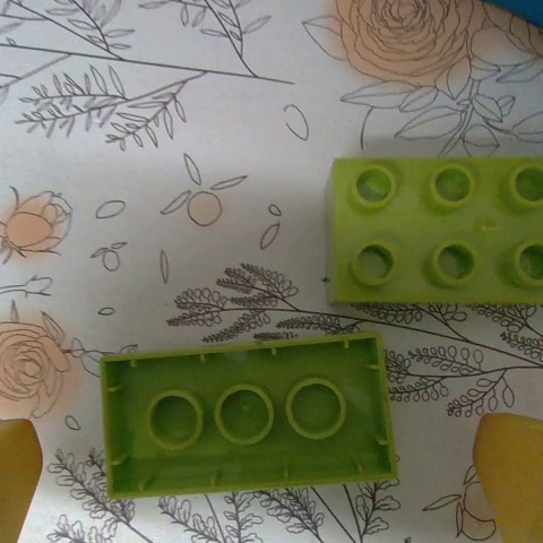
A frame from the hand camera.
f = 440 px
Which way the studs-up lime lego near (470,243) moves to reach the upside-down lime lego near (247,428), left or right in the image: left.
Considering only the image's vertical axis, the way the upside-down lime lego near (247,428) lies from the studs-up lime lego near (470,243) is down.
